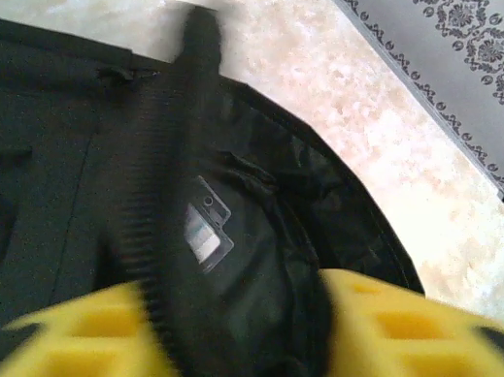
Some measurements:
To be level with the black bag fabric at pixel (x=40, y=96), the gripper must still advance 0.194m.
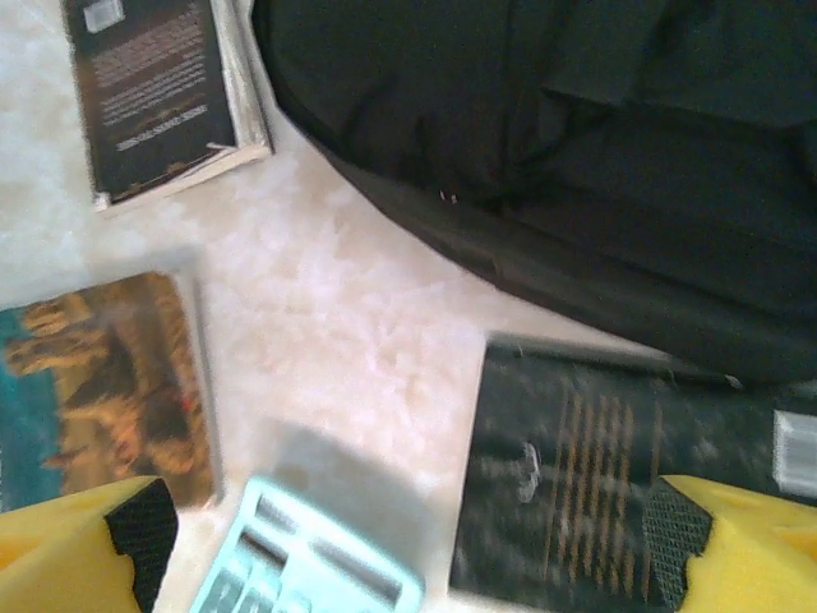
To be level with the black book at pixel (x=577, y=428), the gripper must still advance 0.164m.
